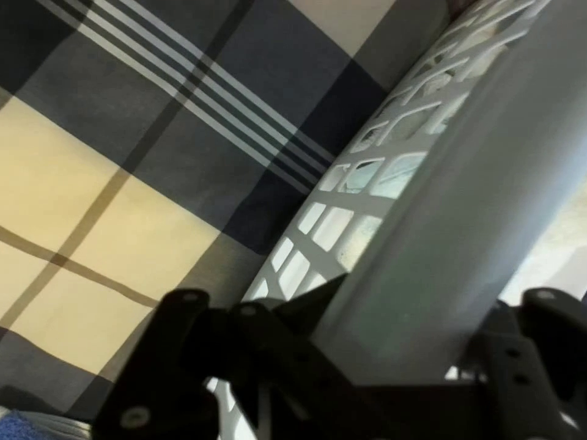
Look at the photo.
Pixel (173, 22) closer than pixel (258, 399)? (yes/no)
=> no
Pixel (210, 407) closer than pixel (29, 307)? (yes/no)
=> yes
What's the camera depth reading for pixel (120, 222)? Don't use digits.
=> thirty-two centimetres
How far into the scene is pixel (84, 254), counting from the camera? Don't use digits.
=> thirty-two centimetres
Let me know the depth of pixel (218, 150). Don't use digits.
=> thirty-three centimetres
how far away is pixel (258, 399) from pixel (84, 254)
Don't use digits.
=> twenty-six centimetres
